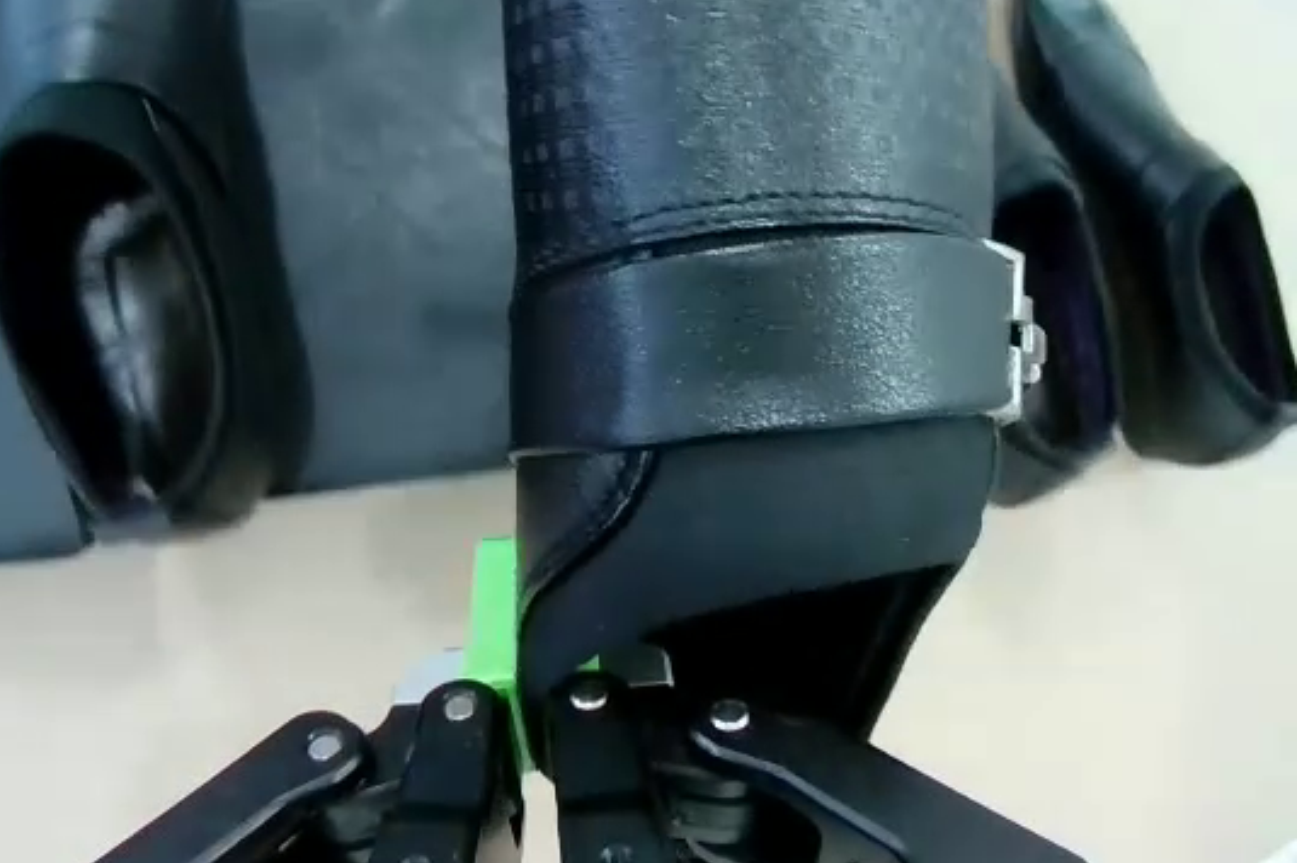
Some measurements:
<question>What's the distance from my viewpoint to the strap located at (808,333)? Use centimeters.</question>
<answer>Approx. 8.7 cm</answer>
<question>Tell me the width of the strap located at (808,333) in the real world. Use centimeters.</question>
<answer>Approx. 1.9 cm</answer>
